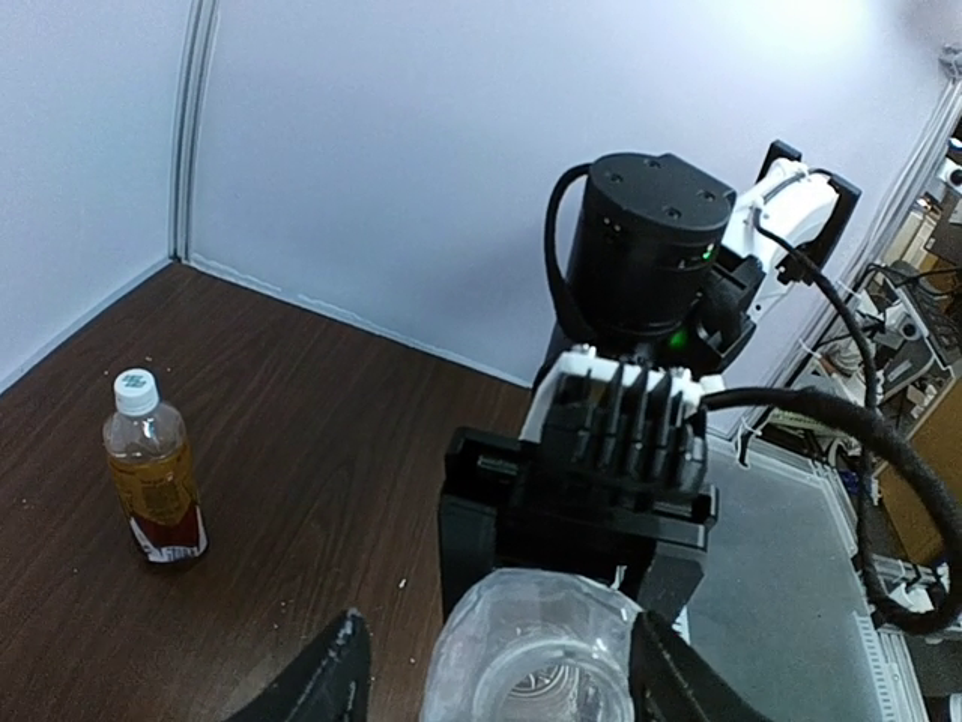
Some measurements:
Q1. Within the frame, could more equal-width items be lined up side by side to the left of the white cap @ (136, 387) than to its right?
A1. no

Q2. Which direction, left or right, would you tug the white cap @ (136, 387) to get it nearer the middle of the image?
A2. right

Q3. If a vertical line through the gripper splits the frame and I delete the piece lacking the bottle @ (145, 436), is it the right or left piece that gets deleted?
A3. right

